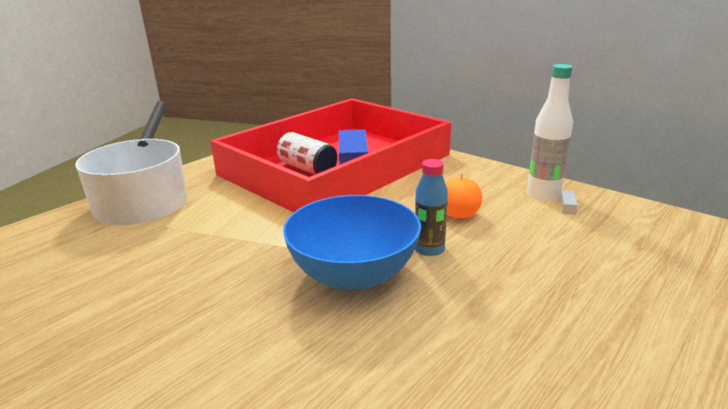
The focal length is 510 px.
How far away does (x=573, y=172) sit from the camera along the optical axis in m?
1.30

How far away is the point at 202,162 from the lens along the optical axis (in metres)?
1.11

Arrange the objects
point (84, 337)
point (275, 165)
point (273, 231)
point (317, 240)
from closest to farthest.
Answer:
point (84, 337)
point (317, 240)
point (273, 231)
point (275, 165)

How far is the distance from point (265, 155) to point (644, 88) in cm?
85.1

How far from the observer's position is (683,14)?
1.03 metres

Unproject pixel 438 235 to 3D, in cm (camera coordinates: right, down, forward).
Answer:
(10.8, 4.6, 73.9)

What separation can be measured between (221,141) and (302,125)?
0.21 metres

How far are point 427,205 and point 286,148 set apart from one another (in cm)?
41.7

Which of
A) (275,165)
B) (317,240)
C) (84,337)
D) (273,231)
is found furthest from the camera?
(275,165)

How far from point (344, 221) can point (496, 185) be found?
0.35 meters

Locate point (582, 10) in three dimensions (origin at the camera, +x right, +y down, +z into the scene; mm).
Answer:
(495, -440, 1150)

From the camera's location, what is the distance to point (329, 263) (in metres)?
0.61

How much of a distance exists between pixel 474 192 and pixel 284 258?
32.0cm

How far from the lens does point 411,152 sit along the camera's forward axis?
100.6cm

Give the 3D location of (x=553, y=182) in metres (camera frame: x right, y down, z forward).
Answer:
(0.332, -0.038, 0.888)

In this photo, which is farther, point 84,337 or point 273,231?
point 273,231

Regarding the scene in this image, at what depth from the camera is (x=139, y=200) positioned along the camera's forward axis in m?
0.85

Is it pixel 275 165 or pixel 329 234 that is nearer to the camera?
pixel 329 234

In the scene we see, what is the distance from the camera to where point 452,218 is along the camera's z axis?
85.4cm

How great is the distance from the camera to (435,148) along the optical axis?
1.06 m

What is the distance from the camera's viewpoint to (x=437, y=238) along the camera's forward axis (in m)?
0.74

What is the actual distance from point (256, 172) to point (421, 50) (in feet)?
2.49

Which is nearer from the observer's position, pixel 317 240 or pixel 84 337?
pixel 84 337
